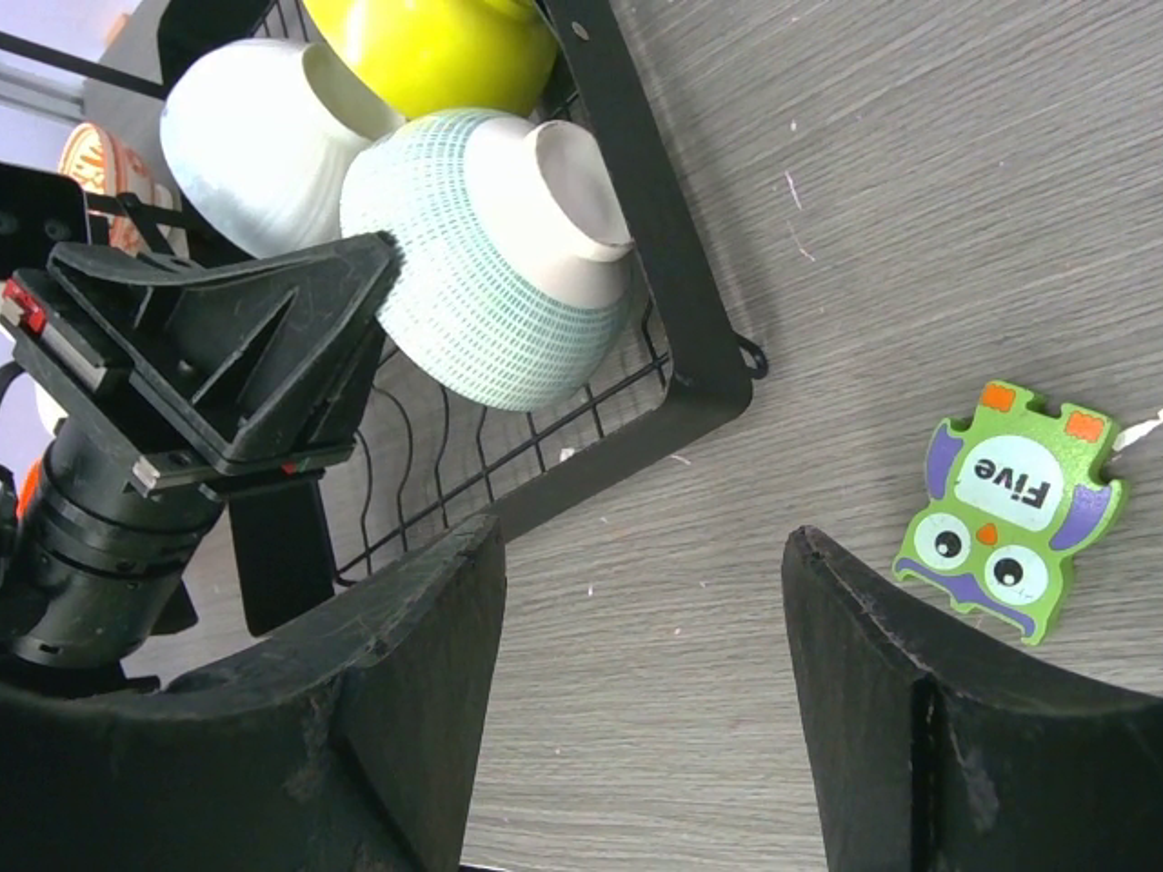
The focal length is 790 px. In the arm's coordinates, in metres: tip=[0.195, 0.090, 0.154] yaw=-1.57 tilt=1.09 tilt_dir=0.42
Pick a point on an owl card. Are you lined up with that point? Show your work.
Owl card: at (1022, 507)
Going straight down, the gripper lands at: (916, 522)
Gap right in the image ≈ 0.038 m
Gap up in the image ≈ 0.006 m
Image right, in the arm's axes = (cos(yaw), sin(yaw)) = (cos(-1.57), sin(-1.57)) = (0.001, -1.000)
Image up, in the arm's axes = (-sin(yaw), cos(yaw)) = (1.000, 0.001)
Move = gap right × image right + gap up × image up = 0.038 × (0.001, -1.000) + 0.006 × (1.000, 0.001) = (0.006, -0.038) m
Goal = tip + move = (0.195, 0.090) + (0.006, -0.038) = (0.201, 0.052) m
Length of the move = √(0.006² + (-0.038)²) = 0.038 m
Lined up (within 0.02 m)? 0.038 ≥ 0.02, so no
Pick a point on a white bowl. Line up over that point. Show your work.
White bowl: at (482, 186)
Going straight down, the gripper lands at: (916, 522)
Gap right in the image ≈ -0.091 m
Gap up in the image ≈ 0.104 m
Image right, in the arm's axes = (cos(yaw), sin(yaw)) = (cos(-1.57), sin(-1.57)) = (0.001, -1.000)
Image up, in the arm's axes = (-sin(yaw), cos(yaw)) = (1.000, 0.001)
Move = gap right × image right + gap up × image up = -0.091 × (0.001, -1.000) + 0.104 × (1.000, 0.001) = (0.104, 0.091) m
Goal = tip + move = (0.195, 0.090) + (0.104, 0.091) = (0.299, 0.181) m
Length of the move = √(0.104² + 0.091²) = 0.138 m
Lined up to begin with (within 0.02 m)? 0.138 ≥ 0.02, so no
